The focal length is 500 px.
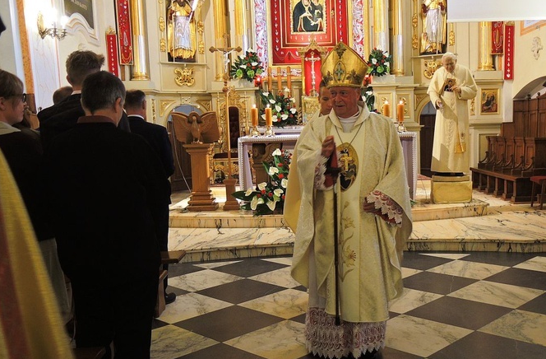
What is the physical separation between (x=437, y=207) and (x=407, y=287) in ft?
10.1

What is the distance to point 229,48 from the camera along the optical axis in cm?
799

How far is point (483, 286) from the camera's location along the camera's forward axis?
14.5 feet

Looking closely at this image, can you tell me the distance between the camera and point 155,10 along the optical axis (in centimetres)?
1105

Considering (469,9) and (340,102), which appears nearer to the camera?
(340,102)

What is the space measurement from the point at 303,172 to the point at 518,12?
5.11 meters

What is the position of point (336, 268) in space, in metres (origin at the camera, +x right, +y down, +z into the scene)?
(0.39, 0.54, 3.01)

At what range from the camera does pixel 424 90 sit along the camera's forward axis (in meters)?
11.4

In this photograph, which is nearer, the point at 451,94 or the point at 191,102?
the point at 451,94

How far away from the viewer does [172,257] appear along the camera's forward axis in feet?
11.6

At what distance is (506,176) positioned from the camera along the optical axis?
26.0ft

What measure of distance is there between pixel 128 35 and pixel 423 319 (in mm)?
9092

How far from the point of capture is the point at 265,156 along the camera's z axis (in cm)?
776

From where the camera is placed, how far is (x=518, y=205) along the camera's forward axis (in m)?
7.59

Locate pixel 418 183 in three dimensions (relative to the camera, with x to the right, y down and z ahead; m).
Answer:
(2.96, 0.07, 10.07)

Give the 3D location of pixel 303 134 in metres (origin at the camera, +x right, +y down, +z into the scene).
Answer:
(0.20, -0.29, 3.24)

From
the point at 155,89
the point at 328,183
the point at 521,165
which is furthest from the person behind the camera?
the point at 155,89

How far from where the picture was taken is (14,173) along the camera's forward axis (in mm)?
2107

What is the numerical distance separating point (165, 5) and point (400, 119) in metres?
6.26

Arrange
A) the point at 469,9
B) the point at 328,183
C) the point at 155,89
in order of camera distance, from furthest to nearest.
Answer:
the point at 155,89 > the point at 469,9 > the point at 328,183

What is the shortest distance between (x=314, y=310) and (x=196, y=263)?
9.11ft

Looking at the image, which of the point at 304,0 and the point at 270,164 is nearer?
the point at 270,164

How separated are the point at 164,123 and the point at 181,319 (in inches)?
310
